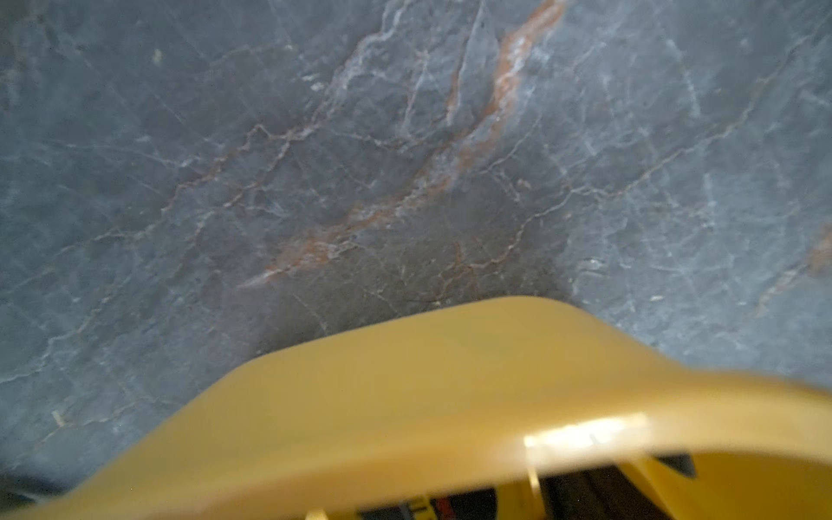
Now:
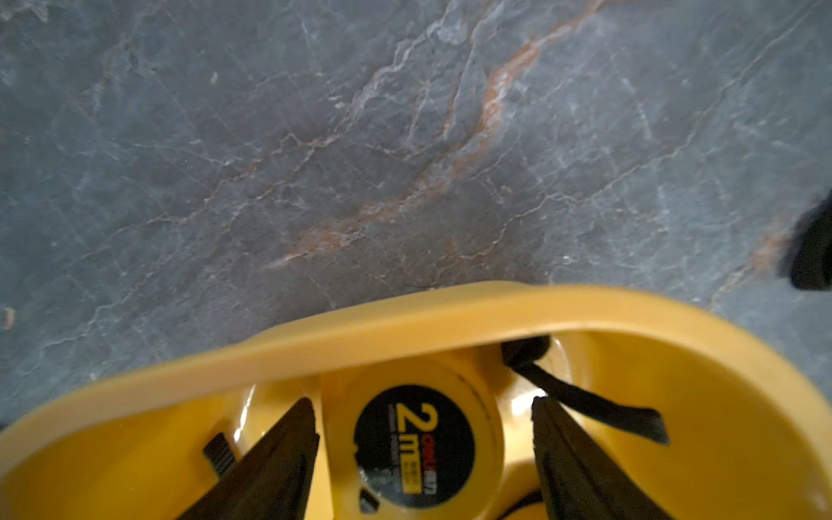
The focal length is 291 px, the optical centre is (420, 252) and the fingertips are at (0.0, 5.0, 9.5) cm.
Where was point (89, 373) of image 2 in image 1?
[50, 411]
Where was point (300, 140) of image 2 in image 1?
[270, 133]
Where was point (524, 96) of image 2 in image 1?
[545, 67]
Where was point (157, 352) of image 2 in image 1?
[126, 386]
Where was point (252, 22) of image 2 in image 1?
out of view
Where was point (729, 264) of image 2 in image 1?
[782, 262]
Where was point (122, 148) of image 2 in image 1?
[53, 150]
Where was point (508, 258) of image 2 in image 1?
[526, 265]
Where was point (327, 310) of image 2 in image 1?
[317, 334]
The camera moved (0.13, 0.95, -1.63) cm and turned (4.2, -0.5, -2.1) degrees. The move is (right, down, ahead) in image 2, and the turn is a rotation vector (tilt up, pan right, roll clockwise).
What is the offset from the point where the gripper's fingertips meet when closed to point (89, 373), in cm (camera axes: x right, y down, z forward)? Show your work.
Same point in image 1: (50, 411)
Lens distortion: small
Without the rotation = (50, 411) rotated by (-4.2, 0.5, 2.1) degrees = (35, 424)
Disparity in x = 35 - 89 = -54 px
Pixels from centre = 35 - 420 = -385 px
Depth = (focal length * move right - pixels from centre * move ahead) / disparity = (291 * 0.13 - (-385) * (-1.63)) / (-54) = (37.83 - 627.55) / (-54) = -589.72 / (-54) = 10.9 cm
Right of the camera ~ -12.5 cm
Down from the camera ~ 4.3 cm
From the fingertips = (right, down, depth) - fingertips = (-12.5, 4.3, 10.9) - (0.0, 5.0, 9.5) = (-12.5, -0.7, 1.4) cm
Would closing now pinch that exact spot? no
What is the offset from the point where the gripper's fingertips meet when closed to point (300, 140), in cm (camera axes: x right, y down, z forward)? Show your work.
Same point in image 1: (270, 133)
Lens distortion: small
Without the rotation = (270, 133) rotated by (-4.2, 0.5, 2.1) degrees = (281, 153)
Disparity in x = 281 - 300 = -19 px
Pixels from centre = 281 - 420 = -139 px
Depth = (focal length * move right - pixels from centre * move ahead) / disparity = (291 * 0.13 - (-139) * (-1.63)) / (-19) = (37.83 - 226.57) / (-19) = -188.74 / (-19) = 9.9 cm
Right of the camera ~ -4.1 cm
Down from the camera ~ -3.6 cm
From the fingertips = (right, down, depth) - fingertips = (-4.1, -3.6, 9.9) - (0.0, 5.0, 9.5) = (-4.1, -8.6, 0.4) cm
Would closing now pinch that exact spot? no
